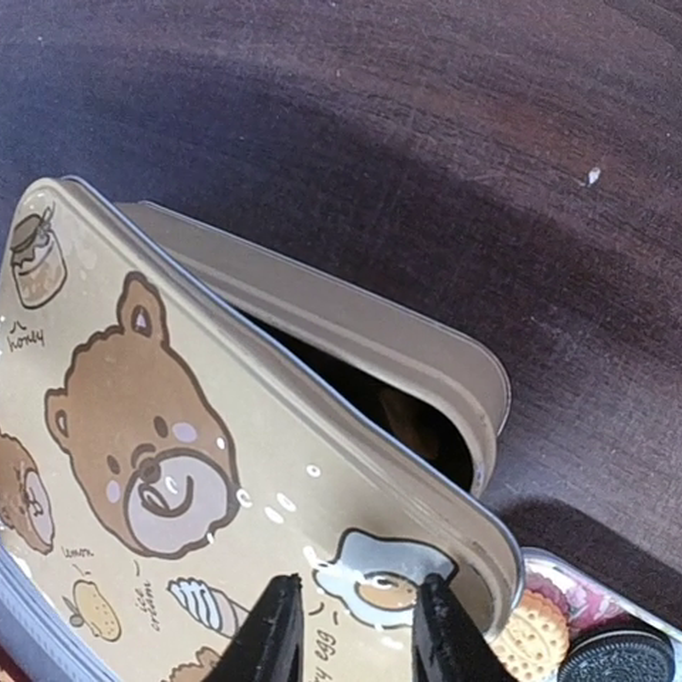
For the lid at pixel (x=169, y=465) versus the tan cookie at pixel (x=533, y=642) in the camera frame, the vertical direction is up.
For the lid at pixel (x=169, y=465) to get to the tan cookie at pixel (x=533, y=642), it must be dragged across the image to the right.
